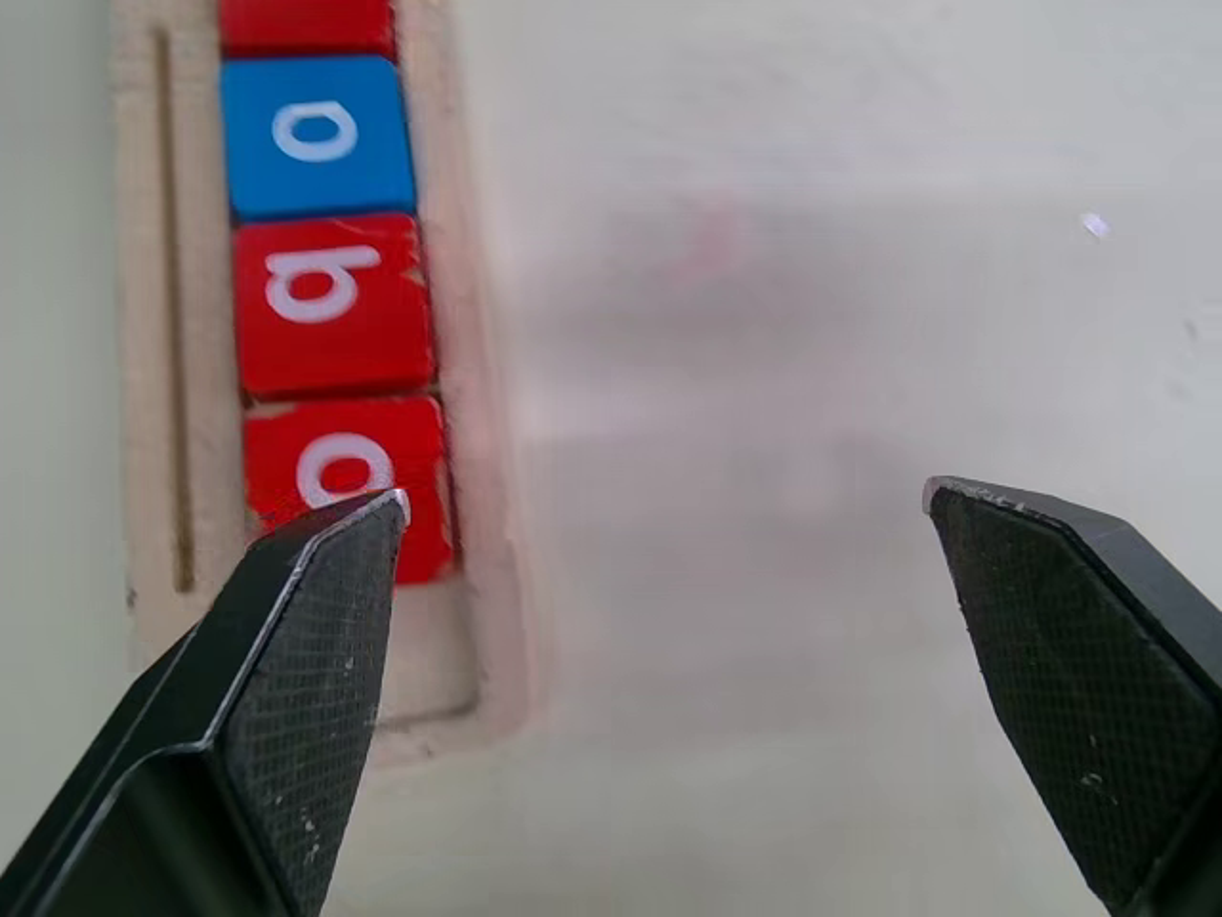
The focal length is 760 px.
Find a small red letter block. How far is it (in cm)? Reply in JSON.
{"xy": [329, 291], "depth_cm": 12.5}
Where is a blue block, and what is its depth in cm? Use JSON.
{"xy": [316, 132], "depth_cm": 13.1}
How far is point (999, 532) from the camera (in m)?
0.085
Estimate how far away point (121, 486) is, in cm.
11.9
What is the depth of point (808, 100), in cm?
15.4
